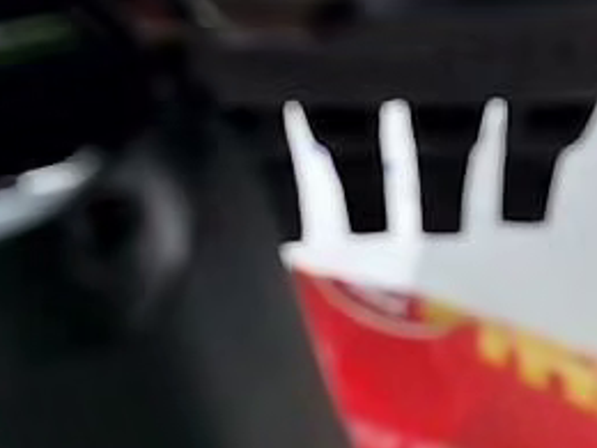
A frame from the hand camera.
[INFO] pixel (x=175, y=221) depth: 0.059 m
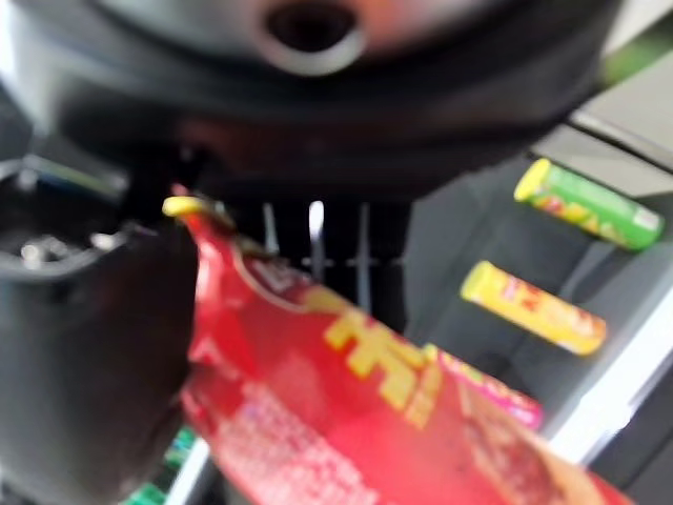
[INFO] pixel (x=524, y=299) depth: 0.418 m
